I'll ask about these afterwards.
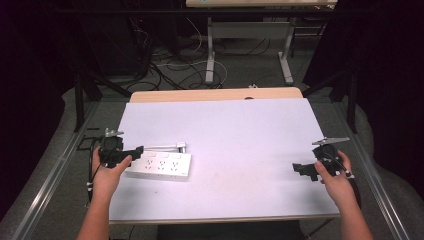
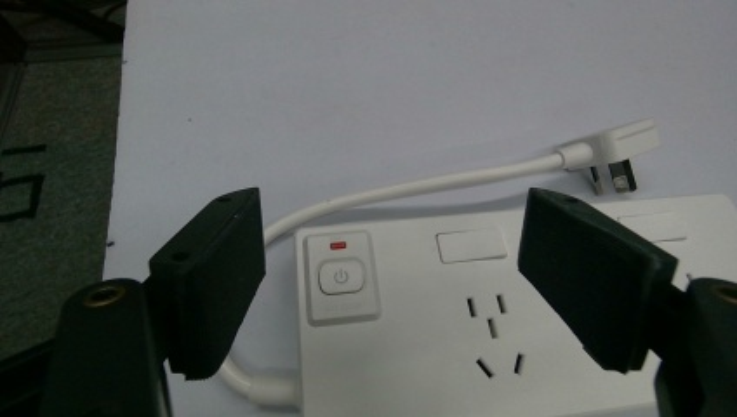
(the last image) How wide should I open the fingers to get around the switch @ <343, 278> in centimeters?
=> Width-wise, the switch @ <343, 278> comes in at 1.9 cm.
